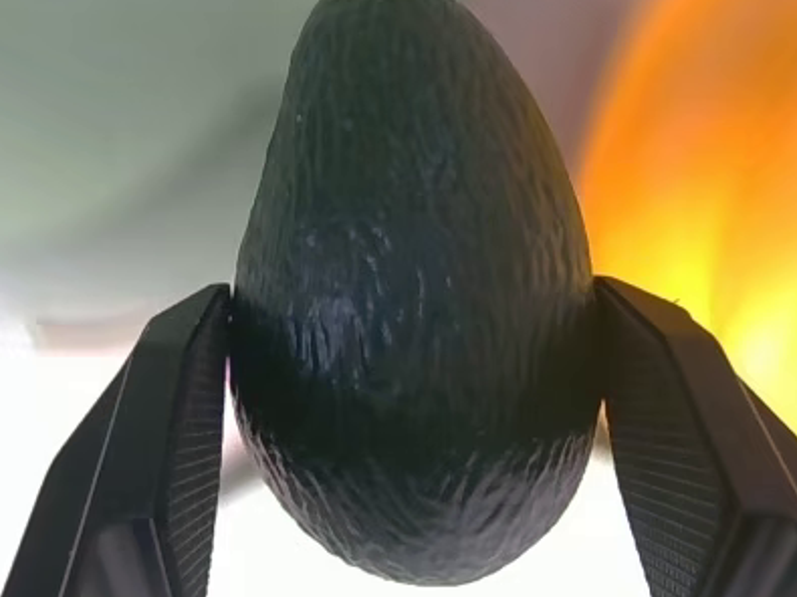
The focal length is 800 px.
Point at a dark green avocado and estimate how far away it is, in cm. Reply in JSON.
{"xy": [420, 392], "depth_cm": 11.3}
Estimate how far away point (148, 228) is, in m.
0.199
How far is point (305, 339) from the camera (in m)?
0.118
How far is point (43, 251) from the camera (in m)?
0.200
